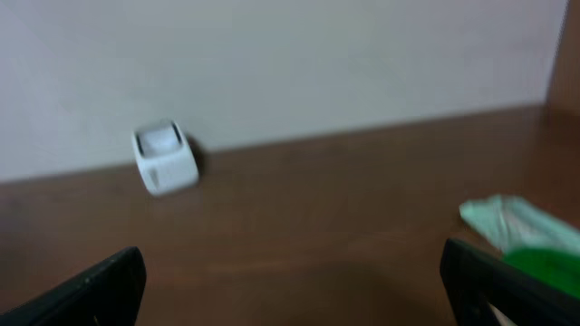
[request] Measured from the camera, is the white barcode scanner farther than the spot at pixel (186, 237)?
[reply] Not in view.
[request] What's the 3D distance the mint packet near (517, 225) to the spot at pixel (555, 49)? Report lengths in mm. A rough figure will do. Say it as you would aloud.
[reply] Four hundred eighty millimetres.
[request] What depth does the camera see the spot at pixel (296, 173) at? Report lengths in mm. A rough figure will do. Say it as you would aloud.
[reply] Four hundred ninety-six millimetres.
